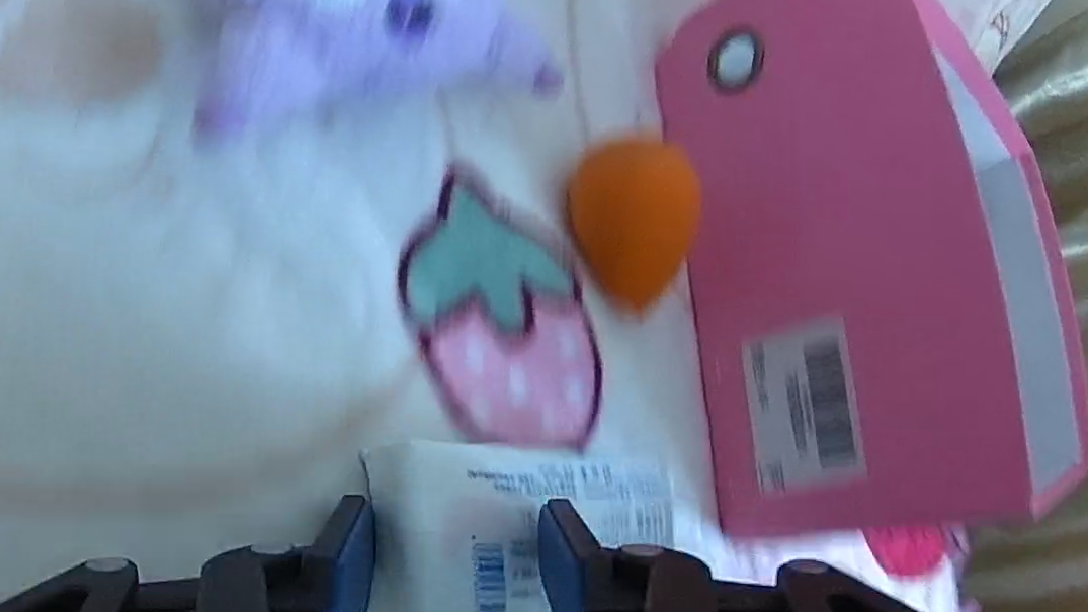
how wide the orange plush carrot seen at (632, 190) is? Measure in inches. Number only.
1.6
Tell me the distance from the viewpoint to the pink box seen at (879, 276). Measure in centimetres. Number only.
20.3
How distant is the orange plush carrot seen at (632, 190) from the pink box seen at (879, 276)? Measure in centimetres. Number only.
8.2
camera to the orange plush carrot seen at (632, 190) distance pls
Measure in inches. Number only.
8.2
